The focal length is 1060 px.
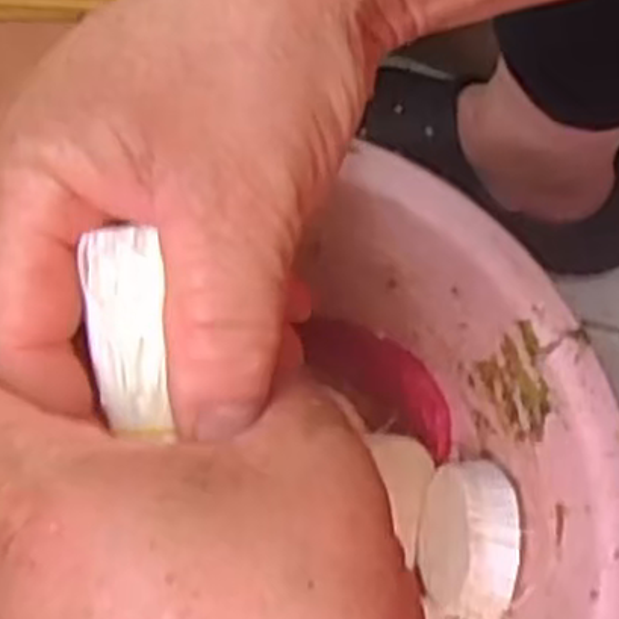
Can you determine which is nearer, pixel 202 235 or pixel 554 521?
pixel 202 235

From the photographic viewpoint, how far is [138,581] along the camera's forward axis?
0.612 feet

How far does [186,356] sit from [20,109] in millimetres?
63

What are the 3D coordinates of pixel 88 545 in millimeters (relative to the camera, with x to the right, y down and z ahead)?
(-40, 42, 191)

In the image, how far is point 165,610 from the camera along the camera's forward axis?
0.184 meters

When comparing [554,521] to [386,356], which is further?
[386,356]

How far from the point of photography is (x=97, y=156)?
8.31 inches

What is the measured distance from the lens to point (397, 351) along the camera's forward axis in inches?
25.78

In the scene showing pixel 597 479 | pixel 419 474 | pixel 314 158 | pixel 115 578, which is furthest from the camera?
pixel 419 474

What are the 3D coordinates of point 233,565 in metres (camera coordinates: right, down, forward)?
(-0.013, 0.044, 0.187)

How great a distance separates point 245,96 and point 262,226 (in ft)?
0.085

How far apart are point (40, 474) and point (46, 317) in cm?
4.0

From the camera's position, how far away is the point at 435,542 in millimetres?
619

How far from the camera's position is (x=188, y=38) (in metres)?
0.206

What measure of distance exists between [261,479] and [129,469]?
0.025 meters

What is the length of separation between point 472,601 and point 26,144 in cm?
42.9

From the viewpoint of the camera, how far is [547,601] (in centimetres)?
55.0

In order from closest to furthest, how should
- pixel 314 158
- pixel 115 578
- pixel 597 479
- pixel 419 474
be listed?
pixel 115 578
pixel 314 158
pixel 597 479
pixel 419 474

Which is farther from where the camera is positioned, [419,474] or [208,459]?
[419,474]

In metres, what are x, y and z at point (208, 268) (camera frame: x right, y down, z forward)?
(-0.020, -0.008, 0.208)

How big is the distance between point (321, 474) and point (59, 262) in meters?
0.070

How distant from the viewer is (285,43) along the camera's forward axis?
0.688 ft

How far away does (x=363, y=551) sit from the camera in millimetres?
196
